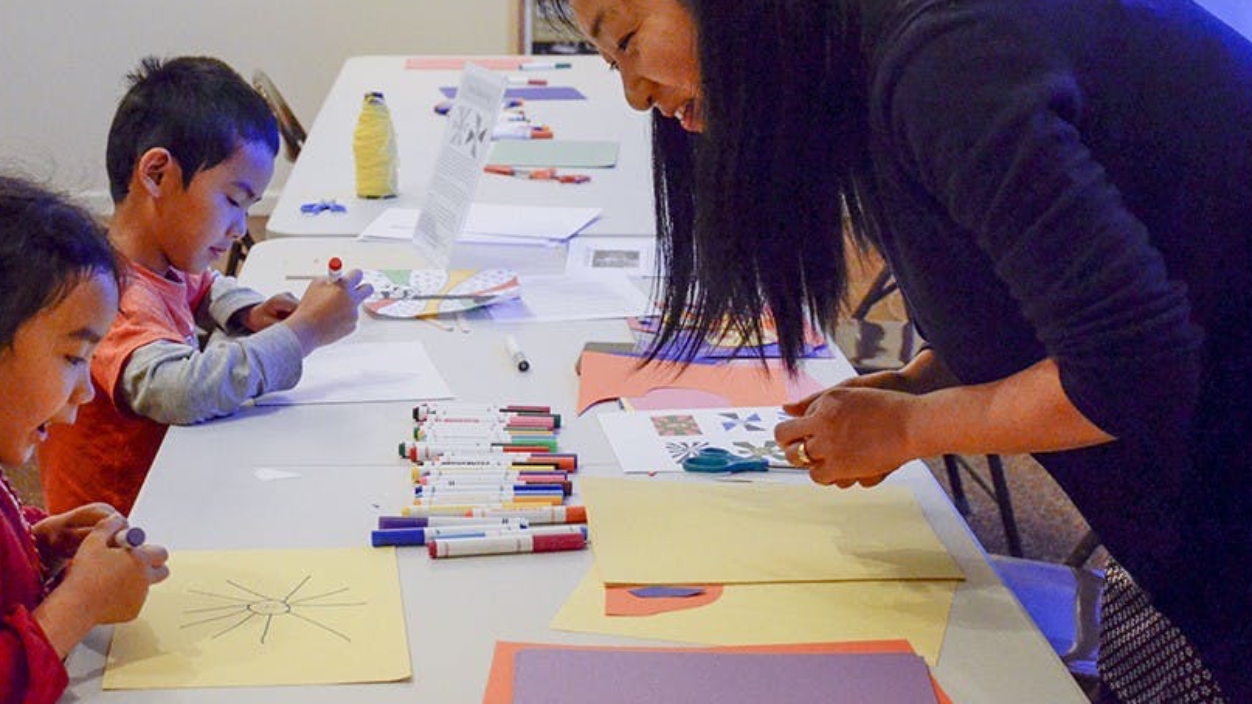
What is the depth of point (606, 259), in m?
2.367
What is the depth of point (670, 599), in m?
1.287
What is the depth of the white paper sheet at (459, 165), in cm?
221.7
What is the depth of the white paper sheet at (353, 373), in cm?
185.4
